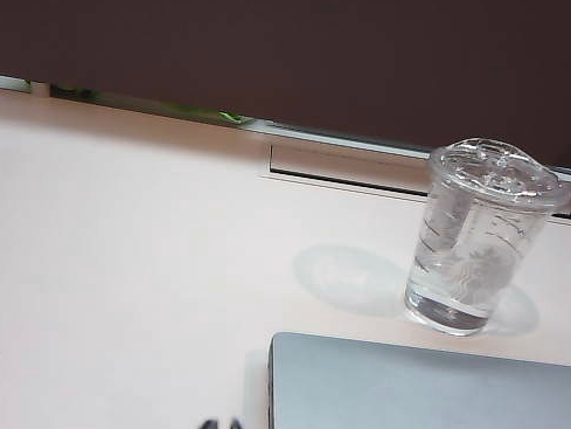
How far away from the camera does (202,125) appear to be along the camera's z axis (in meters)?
0.719

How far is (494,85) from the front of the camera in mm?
691

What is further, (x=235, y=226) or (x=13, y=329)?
(x=235, y=226)

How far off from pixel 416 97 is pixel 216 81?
0.854ft

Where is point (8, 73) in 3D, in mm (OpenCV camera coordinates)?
(-359, -183, 690)

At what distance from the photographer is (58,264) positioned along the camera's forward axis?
391 mm

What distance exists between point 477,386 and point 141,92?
55.2 centimetres

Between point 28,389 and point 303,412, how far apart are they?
15.0cm

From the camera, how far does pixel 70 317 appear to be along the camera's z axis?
13.50 inches

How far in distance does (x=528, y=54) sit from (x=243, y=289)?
1.633 ft

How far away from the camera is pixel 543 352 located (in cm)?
40.1

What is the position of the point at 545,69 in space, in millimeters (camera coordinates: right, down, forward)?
(326, -181, 681)

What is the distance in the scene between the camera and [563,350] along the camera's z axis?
0.407 meters

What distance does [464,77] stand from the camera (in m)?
0.687

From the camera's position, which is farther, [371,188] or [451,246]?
[371,188]

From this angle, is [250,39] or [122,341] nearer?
[122,341]

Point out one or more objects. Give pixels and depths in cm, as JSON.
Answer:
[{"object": "cup", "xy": [479, 237], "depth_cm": 35.3}, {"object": "laptop", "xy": [450, 428], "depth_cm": 29.1}]

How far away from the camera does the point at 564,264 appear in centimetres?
53.6
